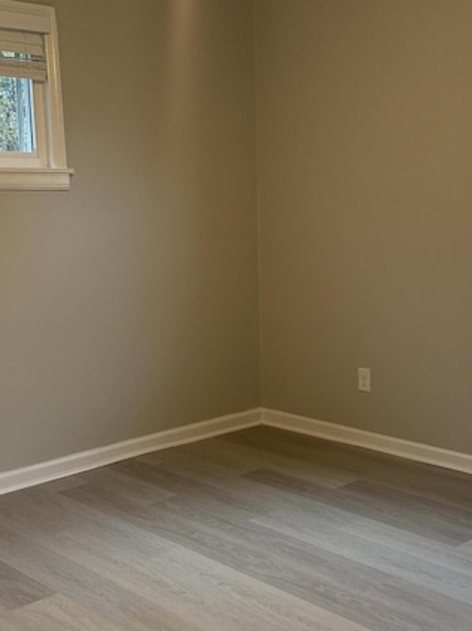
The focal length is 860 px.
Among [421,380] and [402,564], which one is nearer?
[402,564]

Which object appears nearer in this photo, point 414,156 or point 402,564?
point 402,564

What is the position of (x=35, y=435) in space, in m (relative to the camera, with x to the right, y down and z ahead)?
(-0.91, 0.55, 3.89)

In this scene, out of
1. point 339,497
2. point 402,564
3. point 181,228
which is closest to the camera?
point 402,564

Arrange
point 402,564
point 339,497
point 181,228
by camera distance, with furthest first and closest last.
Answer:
point 181,228 > point 339,497 > point 402,564

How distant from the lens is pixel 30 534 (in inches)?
129

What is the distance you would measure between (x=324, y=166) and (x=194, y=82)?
30.3 inches

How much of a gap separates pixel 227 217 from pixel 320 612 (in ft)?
8.15

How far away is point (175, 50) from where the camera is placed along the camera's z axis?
4.28 meters

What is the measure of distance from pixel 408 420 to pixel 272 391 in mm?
924

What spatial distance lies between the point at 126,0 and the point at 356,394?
2179 millimetres

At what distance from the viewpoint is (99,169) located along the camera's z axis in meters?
4.03

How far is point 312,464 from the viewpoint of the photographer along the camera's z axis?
408 cm

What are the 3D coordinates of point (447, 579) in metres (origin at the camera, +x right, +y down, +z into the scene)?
(0.71, 0.88, 2.80)

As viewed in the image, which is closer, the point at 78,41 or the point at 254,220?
the point at 78,41

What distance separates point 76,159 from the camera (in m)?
3.93

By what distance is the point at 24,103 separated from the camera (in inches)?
150

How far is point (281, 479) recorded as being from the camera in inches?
153

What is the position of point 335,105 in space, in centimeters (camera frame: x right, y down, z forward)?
(49, -103, 430)

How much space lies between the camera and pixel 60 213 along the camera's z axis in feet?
12.8

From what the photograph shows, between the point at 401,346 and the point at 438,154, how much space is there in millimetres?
912

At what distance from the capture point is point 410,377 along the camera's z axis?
4.13 metres

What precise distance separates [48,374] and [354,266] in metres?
1.59
